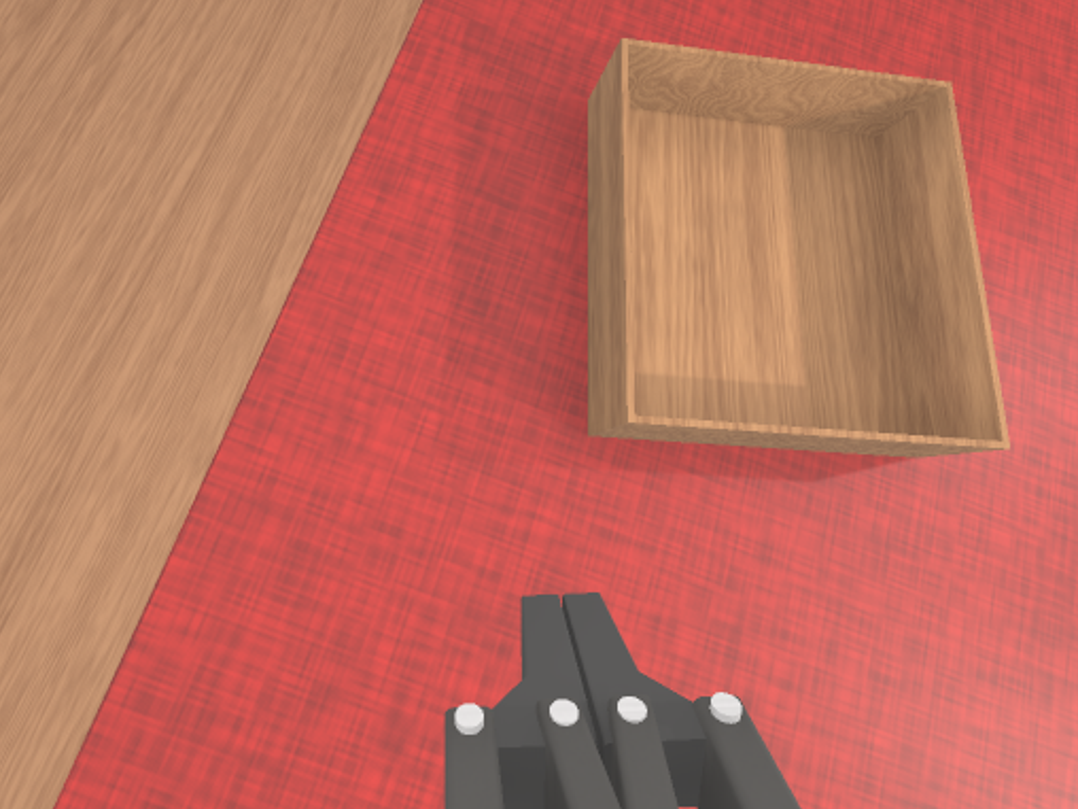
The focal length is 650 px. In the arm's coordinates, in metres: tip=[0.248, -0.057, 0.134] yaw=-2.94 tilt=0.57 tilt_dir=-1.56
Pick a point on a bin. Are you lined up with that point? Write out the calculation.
Bin: at (784, 260)
Spot straight below the gripper: (444, 554)
Offset right in the picture ≈ 0.220 m
Offset up in the picture ≈ 0.168 m
Picture right, in the arm's axes = (cos(yaw), sin(yaw)) = (cos(-2.94), sin(-2.94)) = (-0.980, -0.200)
Picture up, in the arm's axes = (-sin(yaw), cos(yaw)) = (0.200, -0.980)
Move = offset right · picture right + offset up · picture up = 0.220 · (-0.980, -0.200) + 0.168 · (0.200, -0.980) = (-0.182, -0.209) m
Goal = tip + move = (0.248, -0.057) + (-0.182, -0.209) = (0.066, -0.266) m
Length of the move = √((-0.182)² + (-0.209)²) = 0.277 m
Lined up (within 0.02 m)? 0.277 ≥ 0.02, so no
